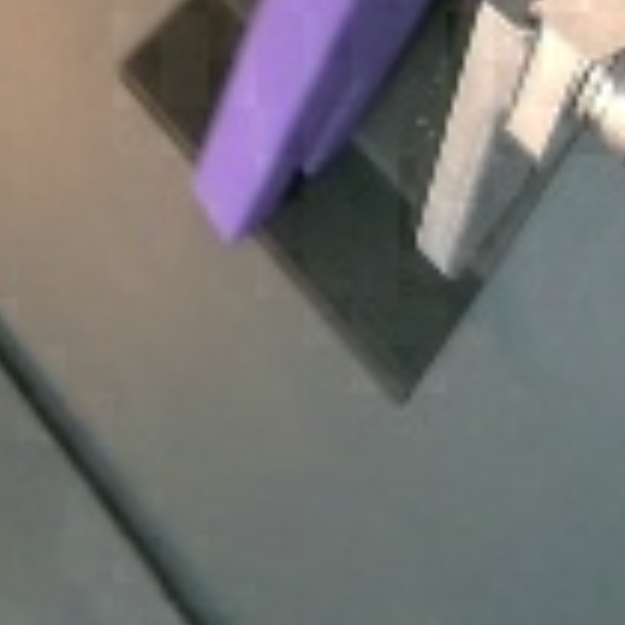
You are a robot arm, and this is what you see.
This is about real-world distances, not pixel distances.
Measure the straight-line distance from the spot at (x=622, y=306) to the spot at (x=74, y=360). No need to be exact. Reply in plain English.

The distance from the spot at (x=622, y=306) to the spot at (x=74, y=360) is 20 centimetres.

Estimate the distance between the camera and the spot at (x=622, y=306). No need to be exact. Reply in plain English.

Measured from the camera, the spot at (x=622, y=306) is 29 centimetres away.

For the spot at (x=74, y=360) and the spot at (x=514, y=348), which is farther from the camera? Reply in plain English.

Between the spot at (x=514, y=348) and the spot at (x=74, y=360), the one that lies farther from the camera is the spot at (x=74, y=360).

Say the depth of the spot at (x=568, y=276). No need to be exact. Reply in plain English.

In this image, the depth of the spot at (x=568, y=276) is roughly 29 centimetres.

From where the camera is, is the spot at (x=300, y=151) the more distant one compared to the spot at (x=193, y=491)? Yes or no?

No

For this image, determine the depth of the spot at (x=318, y=556). No need to be exact. Reply in plain English.

Looking through the camera, the spot at (x=318, y=556) is about 34 centimetres away.

How far do you reckon the spot at (x=300, y=151) is from the spot at (x=568, y=276)? No need to be exact. Reply in plain English.

The spot at (x=568, y=276) lies at a distance from the spot at (x=300, y=151) of about 9 centimetres.

